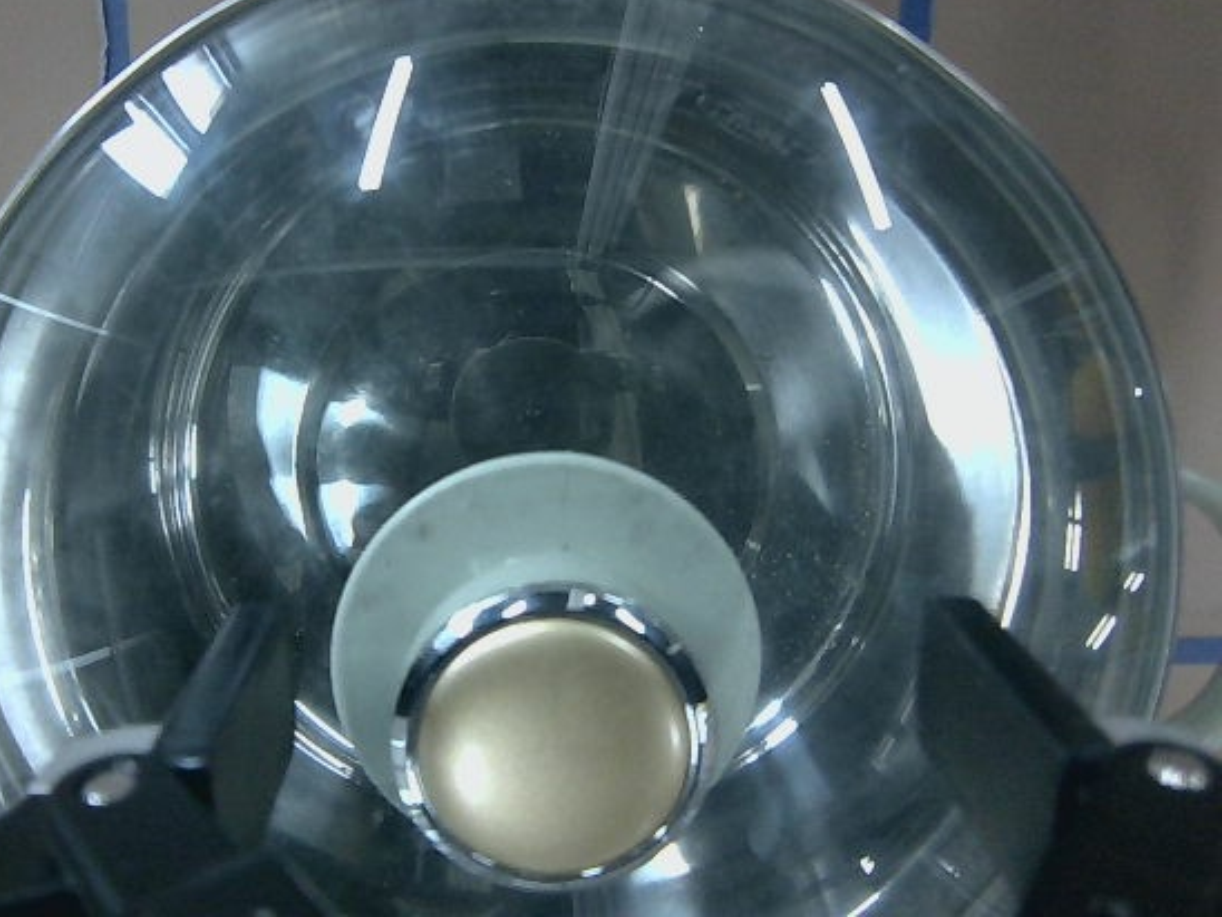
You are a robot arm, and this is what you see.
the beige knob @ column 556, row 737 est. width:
0.037 m
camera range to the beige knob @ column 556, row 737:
0.139 m
